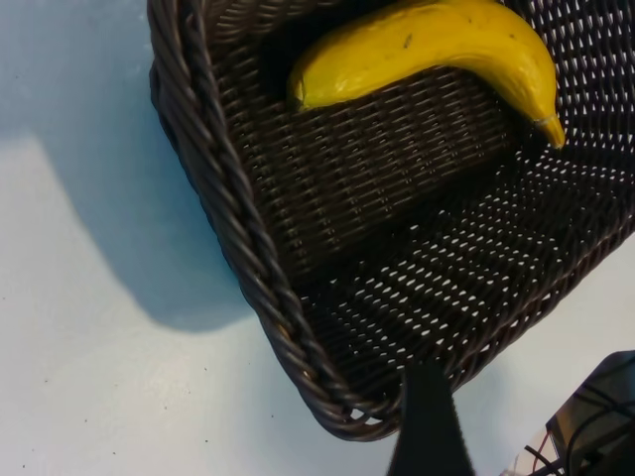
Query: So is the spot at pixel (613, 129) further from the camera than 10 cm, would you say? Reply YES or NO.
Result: YES
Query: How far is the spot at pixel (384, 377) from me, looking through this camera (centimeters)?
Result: I'd estimate 17.2 cm.
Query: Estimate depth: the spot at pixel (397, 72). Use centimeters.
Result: Close to 19.5 cm.
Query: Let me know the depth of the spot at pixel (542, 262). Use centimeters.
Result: Depth: 20.2 cm.
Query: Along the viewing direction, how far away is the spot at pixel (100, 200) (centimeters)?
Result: About 17.6 cm.
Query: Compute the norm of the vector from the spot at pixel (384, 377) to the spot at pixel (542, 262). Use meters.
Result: 0.081 m
